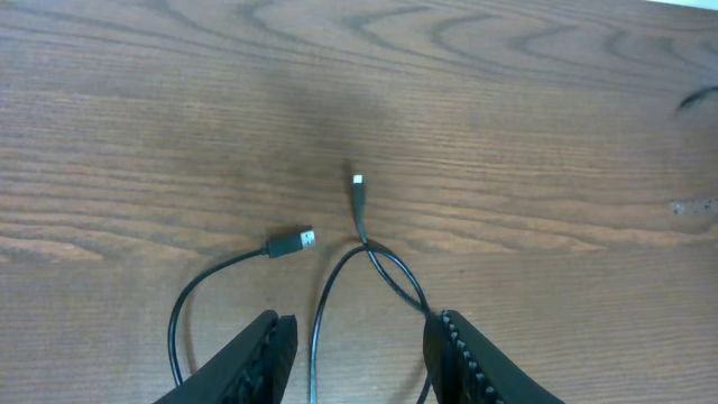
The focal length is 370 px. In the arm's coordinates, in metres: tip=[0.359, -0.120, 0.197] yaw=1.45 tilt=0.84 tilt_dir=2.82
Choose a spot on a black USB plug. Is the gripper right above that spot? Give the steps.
Black USB plug: at (285, 245)
Going straight down, the gripper lands at: (303, 336)
Offset right in the picture ≈ -0.019 m
Offset up in the picture ≈ 0.070 m
Picture right, in the arm's axes = (cos(yaw), sin(yaw)) = (cos(1.45), sin(1.45)) = (0.121, 0.993)
Picture up, in the arm's axes = (-sin(yaw), cos(yaw)) = (-0.993, 0.121)
Move = offset right · picture right + offset up · picture up = -0.019 · (0.121, 0.993) + 0.070 · (-0.993, 0.121) = (-0.072, -0.010) m
New position = tip + move = (0.359, -0.120) + (-0.072, -0.010) = (0.287, -0.130) m
Length of the move = √((-0.072)² + (-0.010)²) = 0.073 m
Lined up (within 0.02 m)? 0.073 ≥ 0.02, so no
